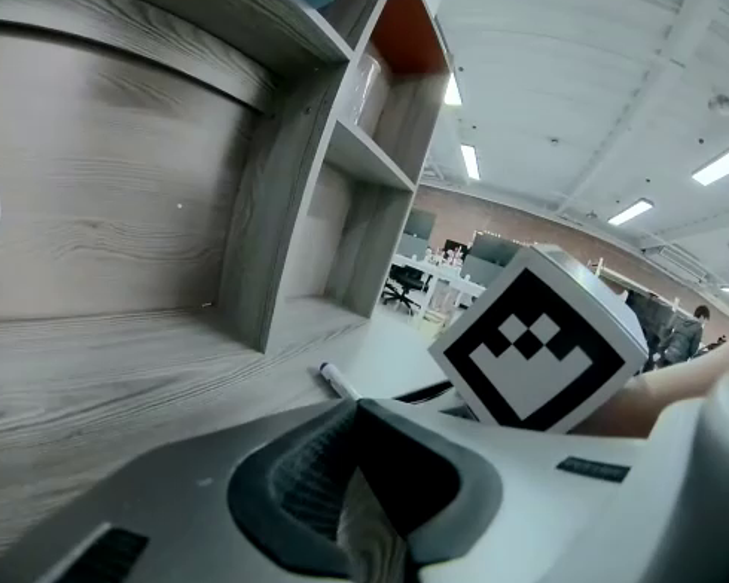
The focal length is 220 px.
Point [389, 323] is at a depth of 0.482 m.
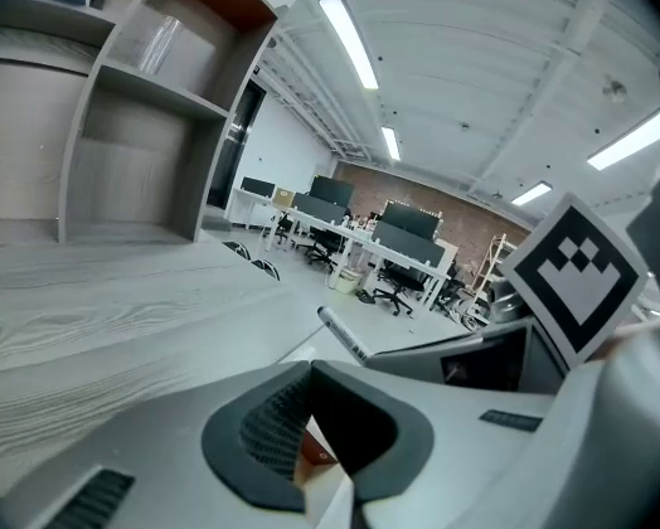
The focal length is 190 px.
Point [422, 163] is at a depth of 3.965 m.
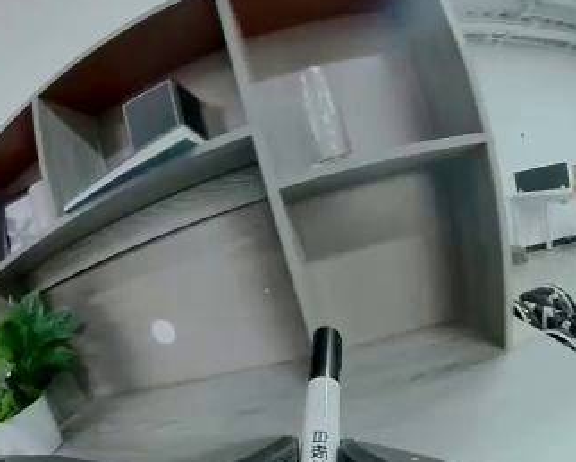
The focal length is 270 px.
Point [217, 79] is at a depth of 0.439 m.
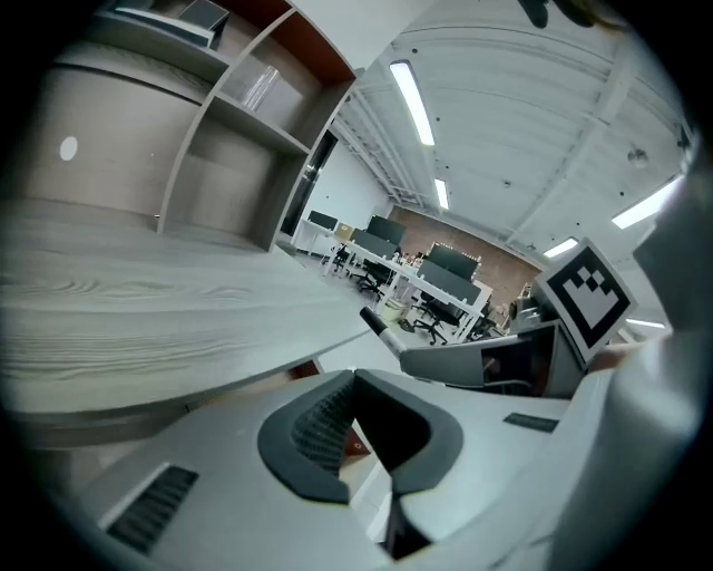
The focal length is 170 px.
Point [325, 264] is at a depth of 3.809 m.
